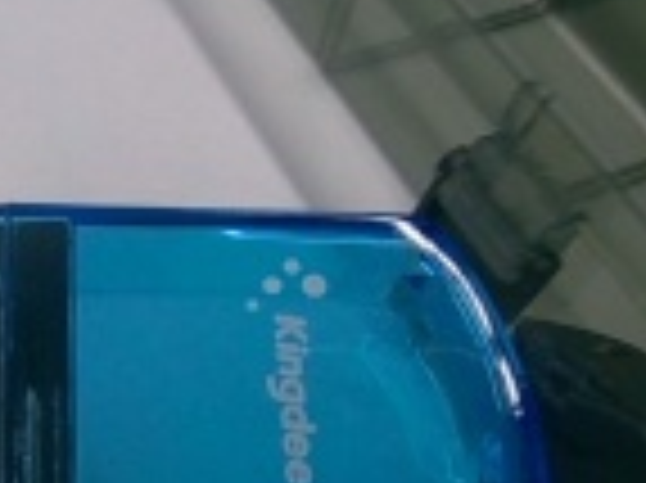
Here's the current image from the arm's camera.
Looking through the camera, the spot at 526,250 is about seven inches away.
The distance from the camera to the spot at 435,404 comes out to four inches.
Given the spot at 616,65 and the spot at 110,327, the farther one from the lens is the spot at 616,65.
Looking through the camera, the spot at 327,142 is about eight inches away.
The camera sees the spot at 580,246 at a depth of six inches.
The picture puts the spot at 449,336 at a depth of four inches.
distance from the spot at 449,336 to the spot at 327,142 is roughly five inches
